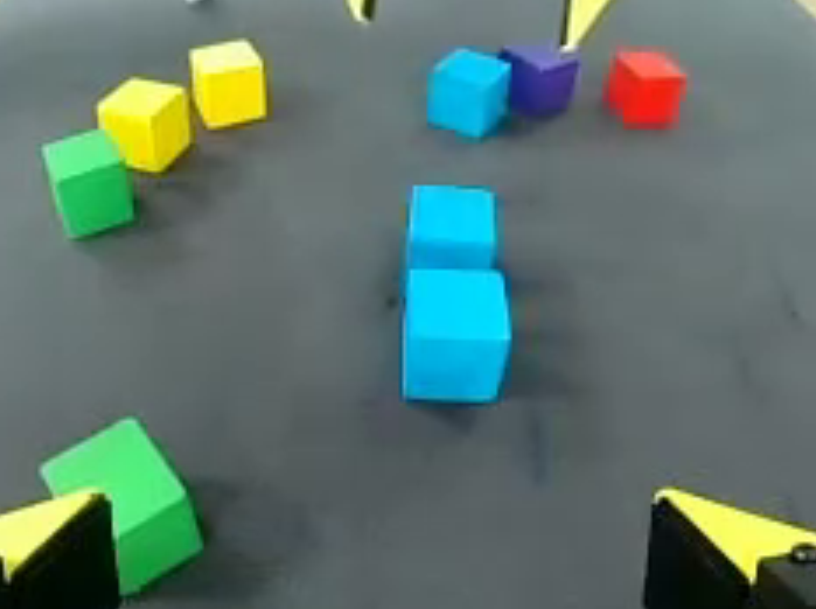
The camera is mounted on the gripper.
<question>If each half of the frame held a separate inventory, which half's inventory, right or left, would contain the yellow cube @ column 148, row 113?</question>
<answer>left</answer>
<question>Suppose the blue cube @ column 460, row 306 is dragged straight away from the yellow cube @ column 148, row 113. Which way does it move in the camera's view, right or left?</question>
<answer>right</answer>
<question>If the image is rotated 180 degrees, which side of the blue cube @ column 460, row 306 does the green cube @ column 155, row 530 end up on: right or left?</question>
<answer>right</answer>
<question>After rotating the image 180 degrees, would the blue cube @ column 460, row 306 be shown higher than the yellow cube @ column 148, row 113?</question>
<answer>yes</answer>
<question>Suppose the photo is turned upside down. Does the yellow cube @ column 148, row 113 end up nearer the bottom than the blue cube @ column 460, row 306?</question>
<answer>yes</answer>
